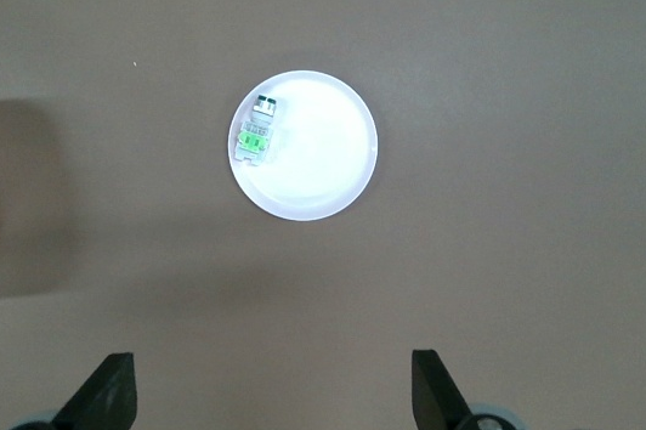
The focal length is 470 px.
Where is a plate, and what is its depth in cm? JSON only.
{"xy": [317, 168], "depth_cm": 59.2}
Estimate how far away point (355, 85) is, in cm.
58.6
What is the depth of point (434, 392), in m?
0.123
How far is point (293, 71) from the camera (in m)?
0.585
